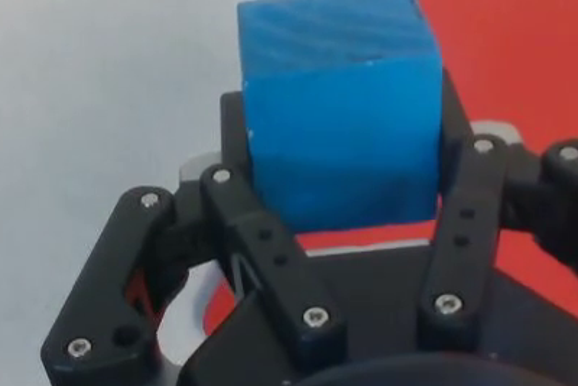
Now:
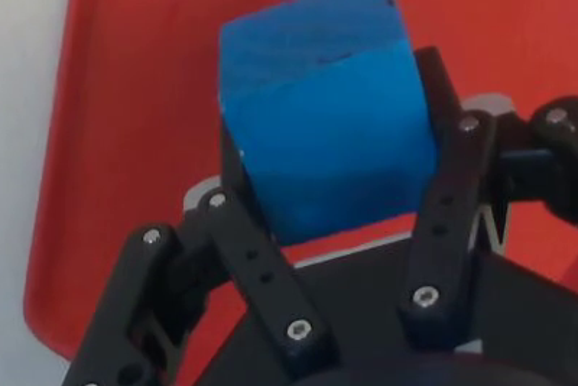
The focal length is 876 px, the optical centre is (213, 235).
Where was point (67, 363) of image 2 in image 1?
hidden
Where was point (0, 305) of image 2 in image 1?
[176, 309]
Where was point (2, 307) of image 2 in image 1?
[177, 310]
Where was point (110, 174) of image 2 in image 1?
hidden
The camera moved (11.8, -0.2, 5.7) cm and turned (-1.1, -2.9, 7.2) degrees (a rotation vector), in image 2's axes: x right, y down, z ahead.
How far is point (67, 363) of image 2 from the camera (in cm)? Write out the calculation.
In image 1: hidden, so can't triangulate
Depth by eye ≈ 47.9 cm
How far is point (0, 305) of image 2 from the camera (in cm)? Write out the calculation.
In image 1: (176, 309)
Lens distortion: small
With the camera's turn undone = (176, 309) rotated by (1.1, 2.9, -7.2) degrees = (229, 293)
Disparity in x = 229 - 0 = 229 px
Pixels from centre = 229 - 213 = 16 px
Depth = (focal length × move right - pixels from centre × move ahead) / disparity = (876 × 11.8 - 16 × 5.7) / 229 = (10336.8 - 91.2) / 229 = 10245.6 / 229 = 44.7 cm
